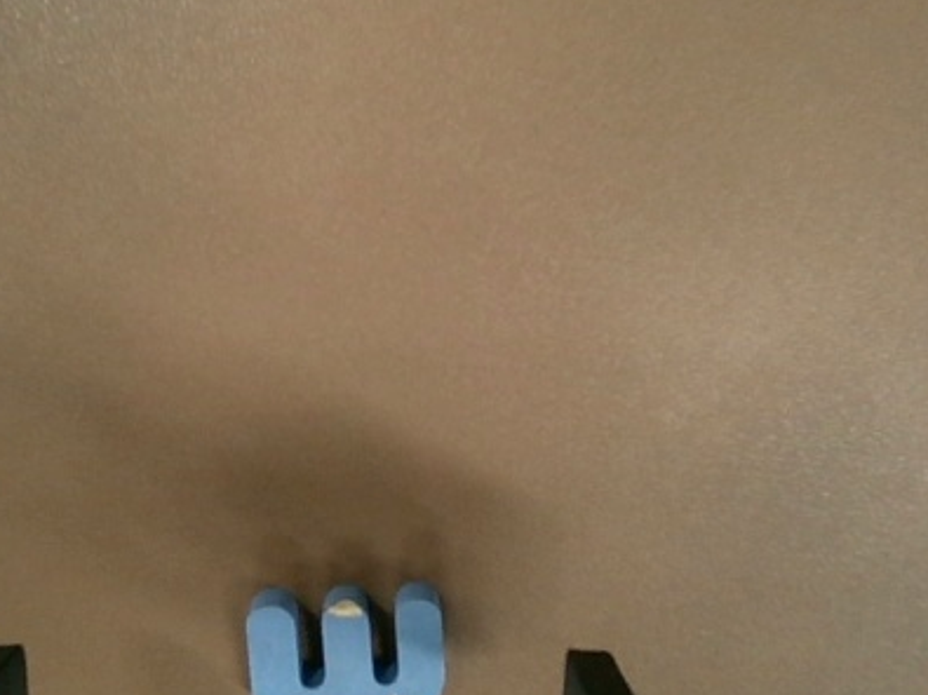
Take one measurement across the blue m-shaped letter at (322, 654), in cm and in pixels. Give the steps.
Real size ~ 3.6 cm
Endpoints: (251, 659), (443, 647)
Size in pixels = sqrt((443 - 251)**2 + (659 - 647)**2) = 192 px
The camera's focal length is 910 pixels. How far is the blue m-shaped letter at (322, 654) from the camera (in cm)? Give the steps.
Distance = focal length * real size / size in pixels = 910 * 3.6 / 192 = 17.1 cm
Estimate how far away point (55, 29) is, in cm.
16.0
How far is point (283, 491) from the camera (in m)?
0.172
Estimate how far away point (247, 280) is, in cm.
16.6
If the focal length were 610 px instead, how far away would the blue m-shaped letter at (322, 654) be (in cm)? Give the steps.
Distance = focal length * real size / size in pixels = 610 * 3.6 / 192 = 11.4 cm
